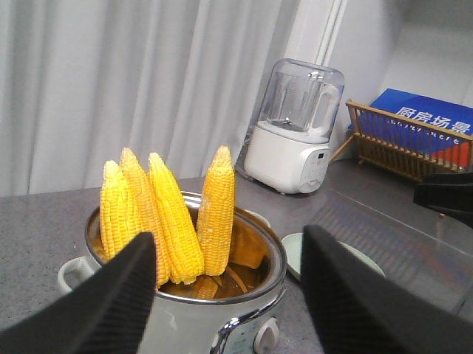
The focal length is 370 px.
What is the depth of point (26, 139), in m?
0.675
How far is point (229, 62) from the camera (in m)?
0.931
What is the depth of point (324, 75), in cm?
99.3
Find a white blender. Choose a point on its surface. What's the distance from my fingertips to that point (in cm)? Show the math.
Where the fingertips would meet: pixel (227, 253), depth ≈ 12.0 cm
White blender: pixel (288, 155), depth ≈ 97.2 cm
Ahead = object depth − fingertip depth = 97.2 − 12.0 = 85.2 cm
Right of the fingertips ≈ 16.2 cm
Down from the fingertips ≈ -4.8 cm
Total distance = √(ahead² + right² + down²) = √(85.2² + 16.2² + (-4.8)²) = 86.9 cm
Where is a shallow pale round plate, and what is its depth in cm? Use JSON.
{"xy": [291, 241], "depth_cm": 74.3}
